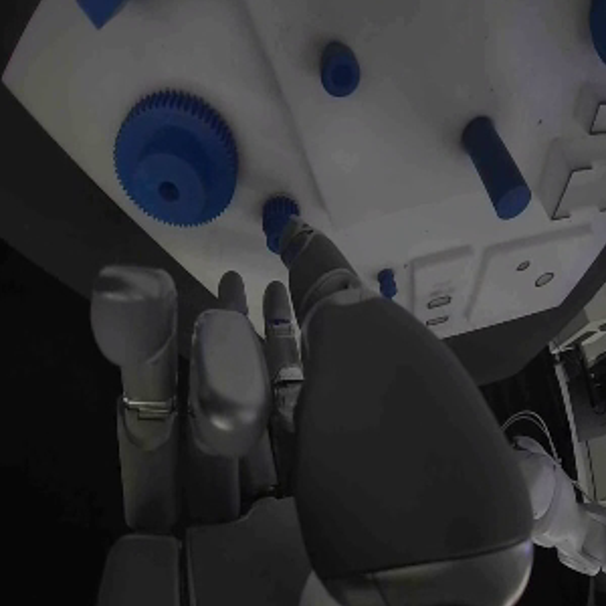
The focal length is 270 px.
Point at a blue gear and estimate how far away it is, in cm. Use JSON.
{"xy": [176, 154], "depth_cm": 9.5}
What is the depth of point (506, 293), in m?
0.25
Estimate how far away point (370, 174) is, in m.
0.12
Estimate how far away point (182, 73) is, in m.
0.08
